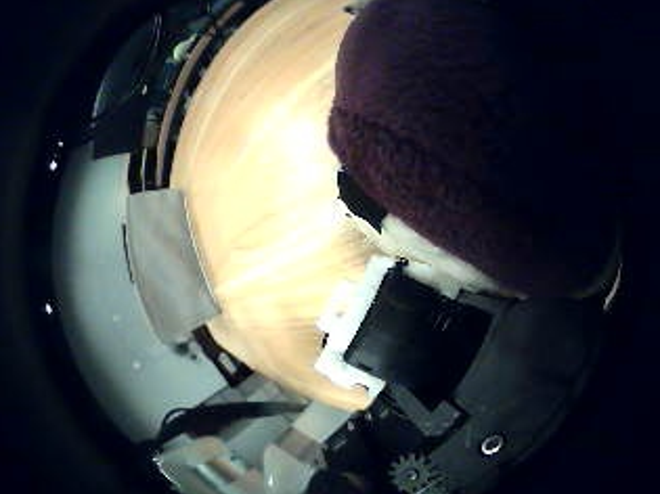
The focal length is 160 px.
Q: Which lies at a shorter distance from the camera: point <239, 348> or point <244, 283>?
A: Point <244, 283>.
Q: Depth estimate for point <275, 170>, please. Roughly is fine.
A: ~110 millimeters.
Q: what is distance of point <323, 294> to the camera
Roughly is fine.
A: ~116 millimeters.
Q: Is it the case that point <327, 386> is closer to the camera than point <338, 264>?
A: No.
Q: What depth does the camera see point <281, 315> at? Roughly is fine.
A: ~156 millimeters.
